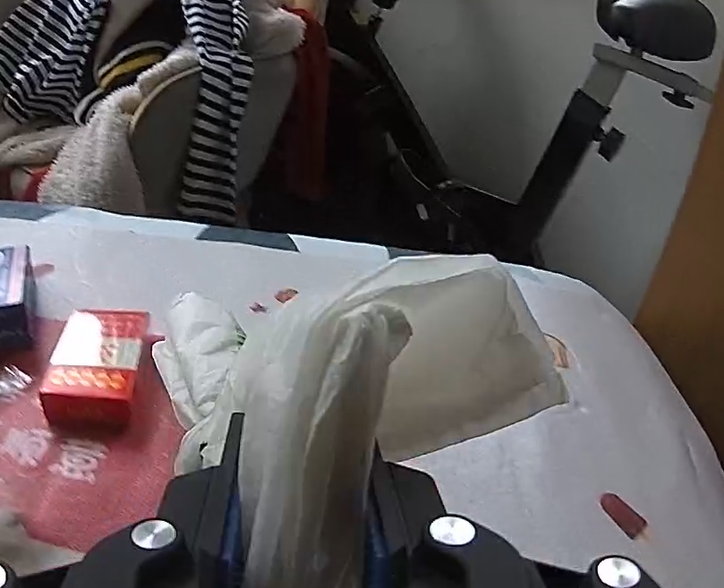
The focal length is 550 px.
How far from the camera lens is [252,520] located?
0.294 ft

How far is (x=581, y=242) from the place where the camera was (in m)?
1.107

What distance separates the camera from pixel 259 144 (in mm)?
865

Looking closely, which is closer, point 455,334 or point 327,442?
point 327,442

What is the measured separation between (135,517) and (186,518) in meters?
0.201

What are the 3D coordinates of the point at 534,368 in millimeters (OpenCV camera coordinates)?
(41, 17, 125)

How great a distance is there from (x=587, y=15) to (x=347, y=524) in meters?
1.144

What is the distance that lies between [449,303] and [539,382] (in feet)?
0.102

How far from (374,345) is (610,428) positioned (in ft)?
1.080

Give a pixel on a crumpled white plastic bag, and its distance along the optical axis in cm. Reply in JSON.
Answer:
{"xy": [325, 402], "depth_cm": 9.2}

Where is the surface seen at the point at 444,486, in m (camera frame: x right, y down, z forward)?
(0.049, 0.109, 0.299)

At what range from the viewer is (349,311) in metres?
0.101

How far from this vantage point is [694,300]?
1.540ft

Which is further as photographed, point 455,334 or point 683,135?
point 683,135

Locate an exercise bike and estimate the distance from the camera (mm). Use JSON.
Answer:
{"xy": [604, 93], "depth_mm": 759}

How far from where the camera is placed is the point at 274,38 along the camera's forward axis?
74.7 centimetres

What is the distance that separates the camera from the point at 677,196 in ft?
3.057

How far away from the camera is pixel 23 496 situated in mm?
237

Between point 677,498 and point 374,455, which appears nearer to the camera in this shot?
point 374,455
